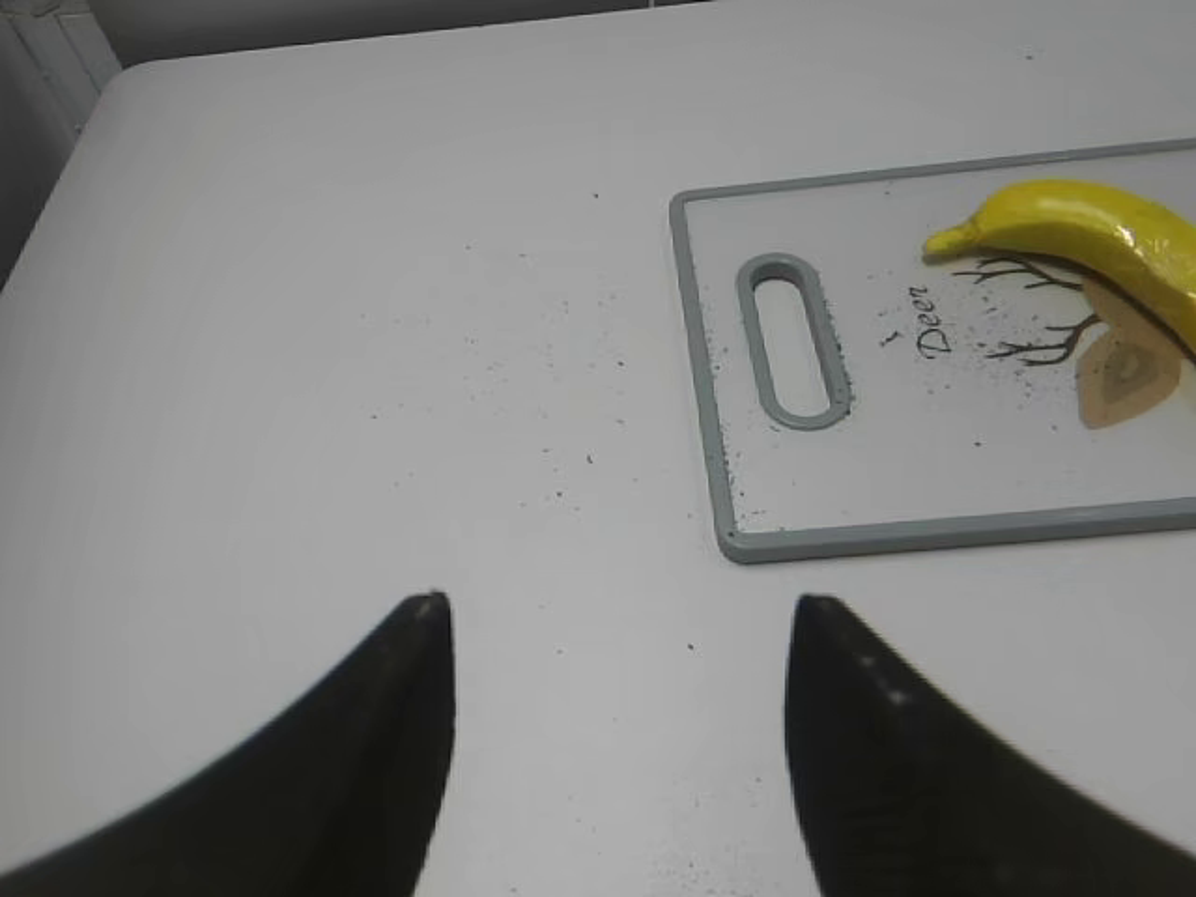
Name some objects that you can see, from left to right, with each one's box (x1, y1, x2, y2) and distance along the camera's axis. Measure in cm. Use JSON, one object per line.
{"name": "white cutting board", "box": [671, 142, 1196, 562], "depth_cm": 38.9}
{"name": "yellow banana", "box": [923, 179, 1196, 357], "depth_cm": 40.5}

